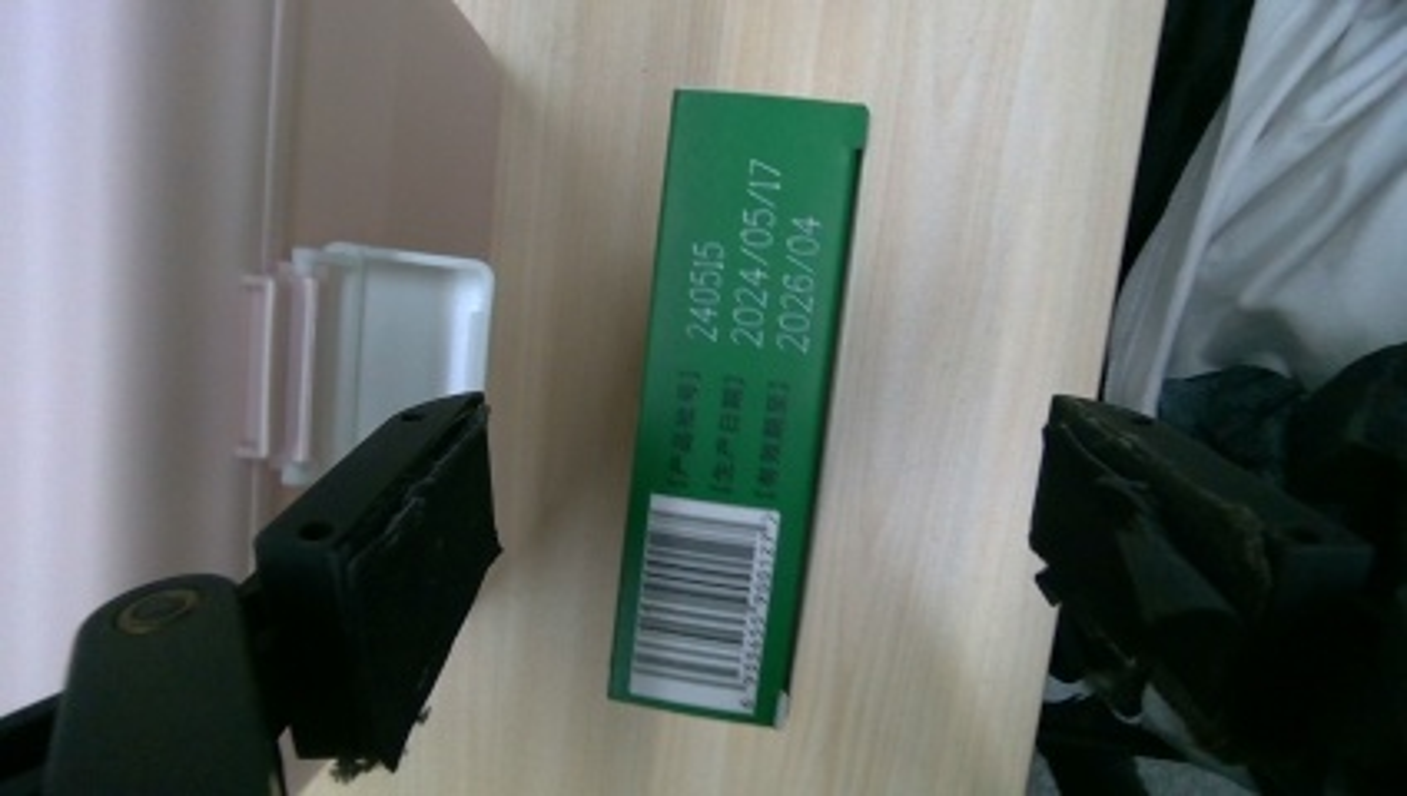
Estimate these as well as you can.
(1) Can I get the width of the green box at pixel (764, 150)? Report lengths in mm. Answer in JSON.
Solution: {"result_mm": 28}
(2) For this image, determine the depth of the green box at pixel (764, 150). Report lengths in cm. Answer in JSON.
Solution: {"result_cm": 10.5}
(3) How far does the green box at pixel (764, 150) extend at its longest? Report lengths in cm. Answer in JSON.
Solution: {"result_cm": 9.2}
